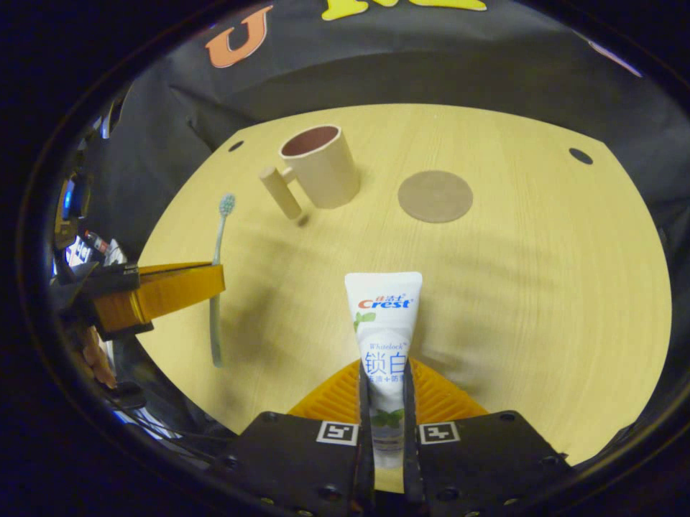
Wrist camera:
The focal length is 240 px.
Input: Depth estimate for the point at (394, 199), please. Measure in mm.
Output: about 292 millimeters
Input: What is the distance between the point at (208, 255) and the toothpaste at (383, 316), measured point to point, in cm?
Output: about 38.2 centimeters
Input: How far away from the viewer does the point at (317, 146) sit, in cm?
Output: about 30.4 centimeters
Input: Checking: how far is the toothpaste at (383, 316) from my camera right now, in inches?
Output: about 5.2 inches
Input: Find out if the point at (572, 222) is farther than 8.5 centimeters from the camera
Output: yes
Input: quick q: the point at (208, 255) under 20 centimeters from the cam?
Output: no
